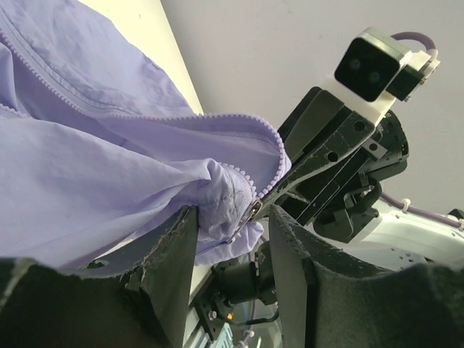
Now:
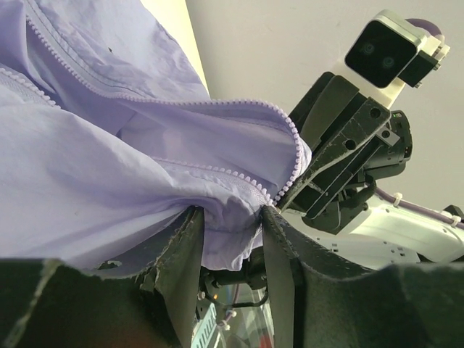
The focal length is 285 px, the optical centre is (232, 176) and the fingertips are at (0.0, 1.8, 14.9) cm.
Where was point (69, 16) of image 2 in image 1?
[59, 53]
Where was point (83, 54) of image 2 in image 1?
[74, 83]
